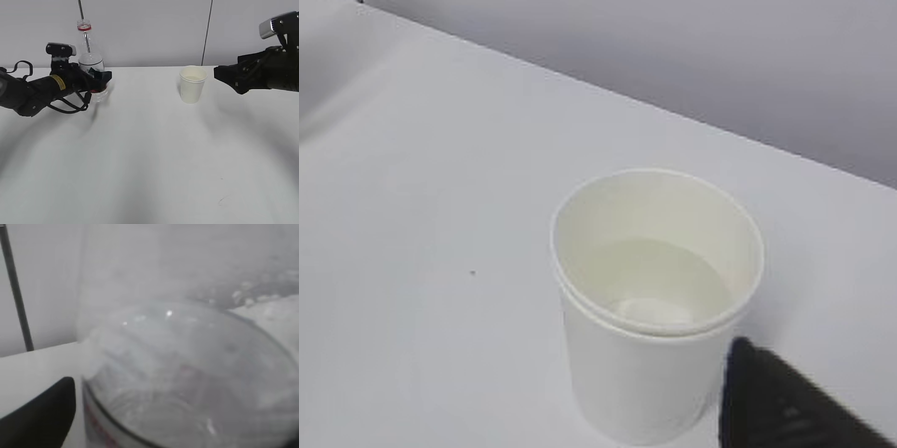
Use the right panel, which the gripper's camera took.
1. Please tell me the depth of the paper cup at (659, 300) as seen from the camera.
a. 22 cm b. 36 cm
b
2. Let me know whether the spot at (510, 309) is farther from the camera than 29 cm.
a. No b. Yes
b
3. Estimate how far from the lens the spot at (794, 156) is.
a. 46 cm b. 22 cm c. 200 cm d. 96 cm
a
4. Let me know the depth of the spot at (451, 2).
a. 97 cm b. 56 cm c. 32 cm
b
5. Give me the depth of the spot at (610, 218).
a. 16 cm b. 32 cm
b
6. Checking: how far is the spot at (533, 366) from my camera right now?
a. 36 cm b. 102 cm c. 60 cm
a
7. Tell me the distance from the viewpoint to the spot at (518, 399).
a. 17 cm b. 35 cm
b
